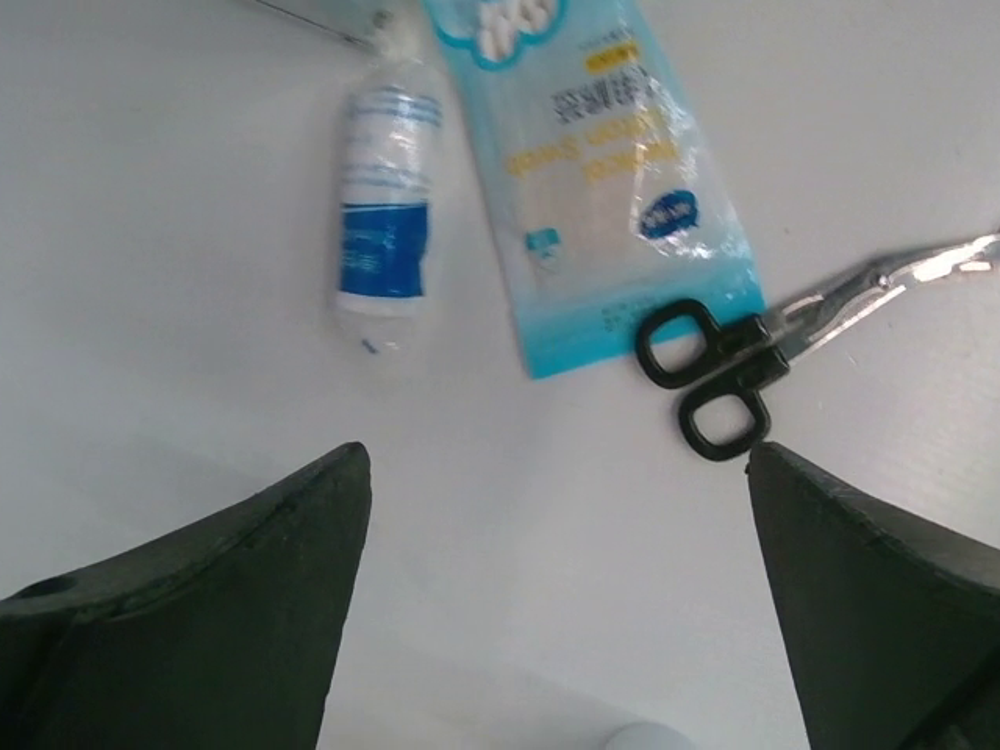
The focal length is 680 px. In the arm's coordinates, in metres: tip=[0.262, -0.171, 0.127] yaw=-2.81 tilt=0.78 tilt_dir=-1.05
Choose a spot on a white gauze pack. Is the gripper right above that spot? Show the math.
White gauze pack: at (616, 227)
Going straight down, the gripper lands at: (620, 388)
Gap right in the image ≈ -0.001 m
Gap up in the image ≈ 0.063 m
Image right, in the arm's axes = (cos(yaw), sin(yaw)) = (cos(-2.81), sin(-2.81)) = (-0.946, -0.326)
Image up, in the arm's axes = (-sin(yaw), cos(yaw)) = (0.326, -0.946)
Move = gap right × image right + gap up × image up = -0.001 × (-0.946, -0.326) + 0.063 × (0.326, -0.946) = (0.021, -0.059) m
Goal = tip + move = (0.262, -0.171) + (0.021, -0.059) = (0.283, -0.230) m
Distance to move = √(0.021² + (-0.059)²) = 0.063 m
Lined up (within 0.02 m)? 0.063 ≥ 0.02, so no
